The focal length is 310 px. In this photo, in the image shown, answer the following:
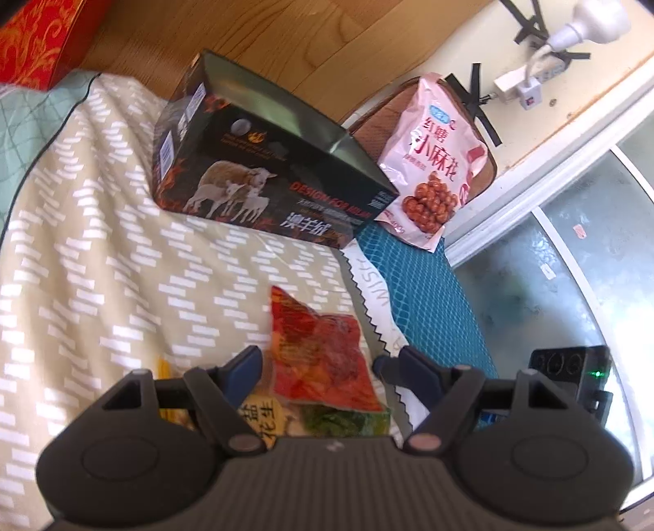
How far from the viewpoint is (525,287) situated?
57.0cm

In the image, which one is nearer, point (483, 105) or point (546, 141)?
point (483, 105)

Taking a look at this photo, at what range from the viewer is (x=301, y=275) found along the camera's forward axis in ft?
0.784

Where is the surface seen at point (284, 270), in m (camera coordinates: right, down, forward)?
(-0.038, -0.008, 0.229)

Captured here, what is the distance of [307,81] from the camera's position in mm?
330

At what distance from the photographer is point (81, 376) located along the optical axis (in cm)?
8.8

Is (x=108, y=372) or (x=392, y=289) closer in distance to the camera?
(x=108, y=372)

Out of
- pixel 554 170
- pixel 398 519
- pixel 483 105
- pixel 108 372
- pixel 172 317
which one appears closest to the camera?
pixel 398 519

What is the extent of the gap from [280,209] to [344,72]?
0.243m

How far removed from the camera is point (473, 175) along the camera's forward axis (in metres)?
0.503

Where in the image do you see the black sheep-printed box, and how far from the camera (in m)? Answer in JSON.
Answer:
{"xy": [262, 163], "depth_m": 0.182}

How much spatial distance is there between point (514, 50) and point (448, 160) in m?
0.258

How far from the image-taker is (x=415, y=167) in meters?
0.384

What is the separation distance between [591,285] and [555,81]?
1.393ft

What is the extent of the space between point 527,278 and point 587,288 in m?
0.143

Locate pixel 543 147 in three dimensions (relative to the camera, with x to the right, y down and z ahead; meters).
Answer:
(0.492, -0.315, 0.541)

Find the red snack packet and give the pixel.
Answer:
(323, 347)

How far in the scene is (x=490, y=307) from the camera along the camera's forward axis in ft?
2.037

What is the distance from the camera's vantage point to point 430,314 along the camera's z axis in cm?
38.1
